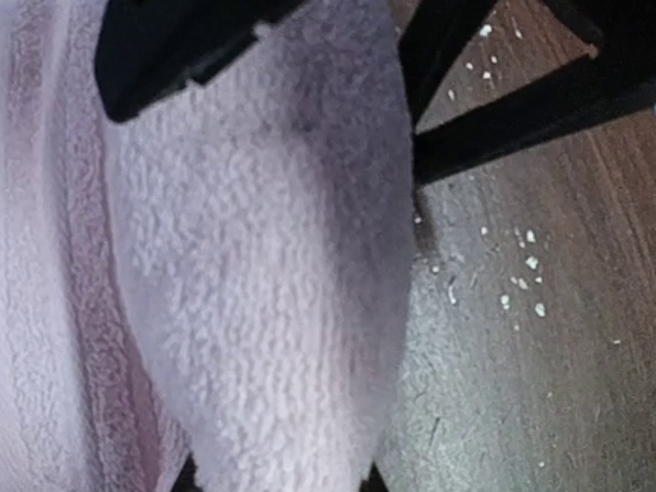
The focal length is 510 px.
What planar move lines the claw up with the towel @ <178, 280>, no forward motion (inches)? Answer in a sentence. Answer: Pointing the fingers straight at the towel @ <178, 280> calls for a shift of 0.5 in left and 1.8 in up.
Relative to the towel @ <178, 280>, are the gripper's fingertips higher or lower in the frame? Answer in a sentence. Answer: The gripper's fingertips are lower in the frame.
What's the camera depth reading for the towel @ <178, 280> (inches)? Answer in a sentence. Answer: In this image, the depth of the towel @ <178, 280> is roughly 2.6 in.
